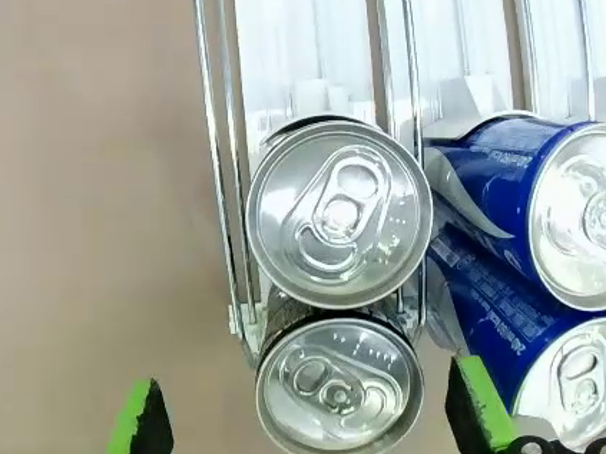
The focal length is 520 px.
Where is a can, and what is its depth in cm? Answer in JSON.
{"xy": [340, 205], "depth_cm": 13.9}
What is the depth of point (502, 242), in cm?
14.1
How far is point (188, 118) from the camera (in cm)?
25.9
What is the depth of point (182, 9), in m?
0.247
